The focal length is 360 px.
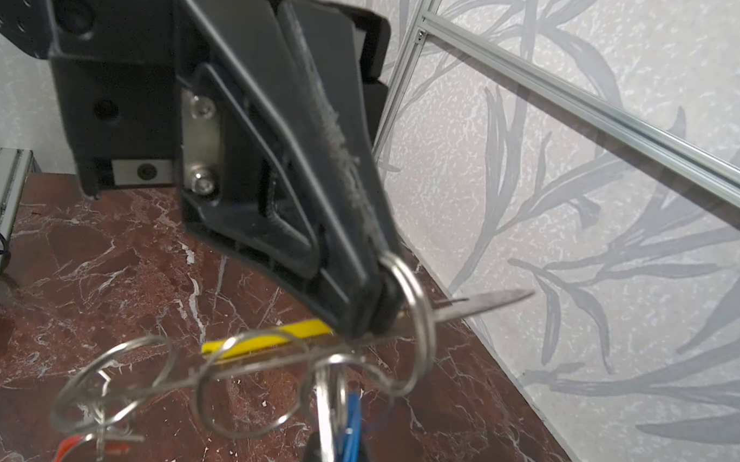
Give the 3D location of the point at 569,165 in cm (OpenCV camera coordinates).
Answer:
(30.6, -9.5, 61.1)

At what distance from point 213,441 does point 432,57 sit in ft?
2.585

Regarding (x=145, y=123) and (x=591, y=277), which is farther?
(x=591, y=277)

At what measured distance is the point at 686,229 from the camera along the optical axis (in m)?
0.503

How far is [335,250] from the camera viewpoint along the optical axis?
64 millimetres

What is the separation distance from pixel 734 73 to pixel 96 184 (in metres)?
0.633

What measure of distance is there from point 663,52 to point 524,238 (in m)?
0.294

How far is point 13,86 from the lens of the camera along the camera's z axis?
1.818 ft

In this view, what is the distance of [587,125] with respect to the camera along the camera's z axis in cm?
59.0

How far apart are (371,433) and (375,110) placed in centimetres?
43.9

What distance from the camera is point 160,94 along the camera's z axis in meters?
0.098

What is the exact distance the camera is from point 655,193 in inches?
20.75

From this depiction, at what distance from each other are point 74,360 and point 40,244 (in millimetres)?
203

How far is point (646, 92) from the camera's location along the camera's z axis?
533 mm

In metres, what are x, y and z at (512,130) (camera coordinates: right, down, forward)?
(0.248, -0.166, 0.686)

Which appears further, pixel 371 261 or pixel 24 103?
pixel 24 103

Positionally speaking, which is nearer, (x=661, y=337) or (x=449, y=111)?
(x=661, y=337)

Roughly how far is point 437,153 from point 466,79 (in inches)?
5.75

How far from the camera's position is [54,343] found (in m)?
0.392

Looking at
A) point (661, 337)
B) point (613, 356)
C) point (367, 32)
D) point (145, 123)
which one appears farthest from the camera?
point (613, 356)

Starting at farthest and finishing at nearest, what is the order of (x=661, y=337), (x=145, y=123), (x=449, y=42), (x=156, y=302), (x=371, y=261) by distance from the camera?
(x=449, y=42), (x=661, y=337), (x=156, y=302), (x=145, y=123), (x=371, y=261)

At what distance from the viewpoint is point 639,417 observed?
540 millimetres

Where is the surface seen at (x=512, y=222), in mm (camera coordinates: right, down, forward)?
(250, -14, 689)
